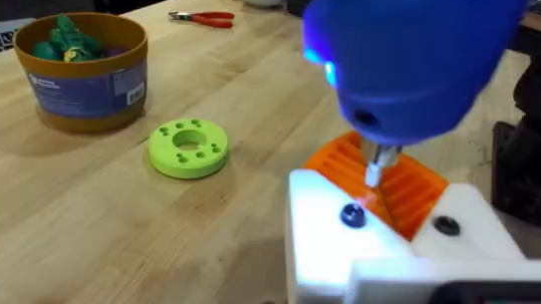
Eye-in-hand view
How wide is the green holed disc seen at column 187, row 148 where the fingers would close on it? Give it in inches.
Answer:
It's about 3.4 in across.
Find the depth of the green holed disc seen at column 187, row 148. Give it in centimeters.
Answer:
The camera is 42.0 cm from the green holed disc seen at column 187, row 148.
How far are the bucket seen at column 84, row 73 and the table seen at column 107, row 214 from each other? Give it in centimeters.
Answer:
Somewhere around 14.4 cm.
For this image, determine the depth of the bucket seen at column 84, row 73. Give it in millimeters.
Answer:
368 mm from the camera.
